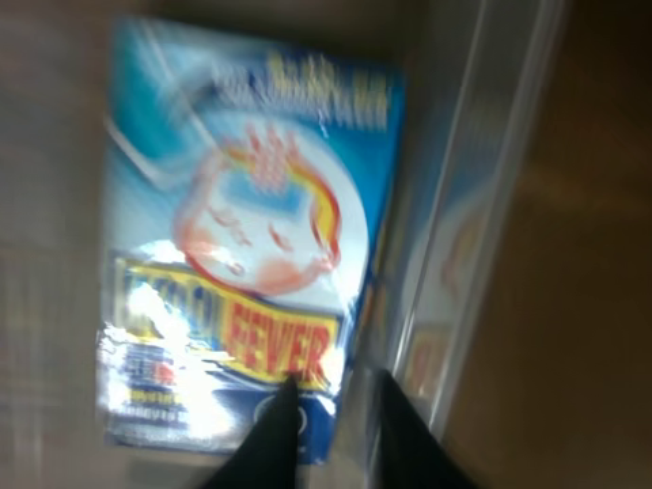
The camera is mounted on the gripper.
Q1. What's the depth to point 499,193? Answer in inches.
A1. I'd estimate 8.2 inches.

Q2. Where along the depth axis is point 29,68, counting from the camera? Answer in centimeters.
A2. That's 18.7 centimeters.

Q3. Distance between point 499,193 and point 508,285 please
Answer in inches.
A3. They're about 1.9 inches apart.

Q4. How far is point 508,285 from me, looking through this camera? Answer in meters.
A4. Depth: 0.221 meters.

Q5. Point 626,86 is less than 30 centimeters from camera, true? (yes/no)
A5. Yes

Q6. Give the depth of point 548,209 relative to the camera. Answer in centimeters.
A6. It's about 21.0 centimeters away.

